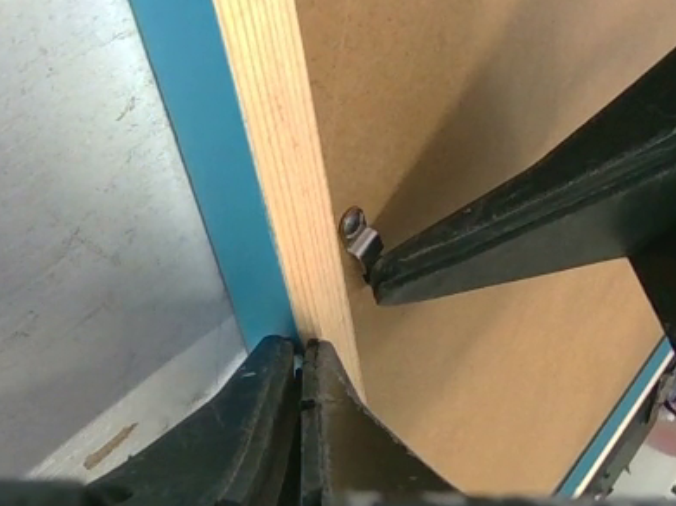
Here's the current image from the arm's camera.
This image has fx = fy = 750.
Pixel (x=341, y=45) is farther from the camera than pixel (x=234, y=503) by 6.9 cm.
Pixel (x=400, y=384) is farther from the camera than pixel (x=331, y=2) by 7.8 cm.
Pixel (x=528, y=125) is farther from the camera than pixel (x=208, y=145) by 9.0 cm.
From where the picture was taken, pixel (x=127, y=202) is about 12.5 cm away.
From pixel (x=127, y=202) to pixel (x=331, y=2) it is 5.0 cm.
Measured in 3D, the distance from pixel (x=341, y=45) to pixel (x=400, y=384) is 10.4 cm.
Straight-line distance, pixel (x=234, y=503) to pixel (x=528, y=125): 16.8 cm.
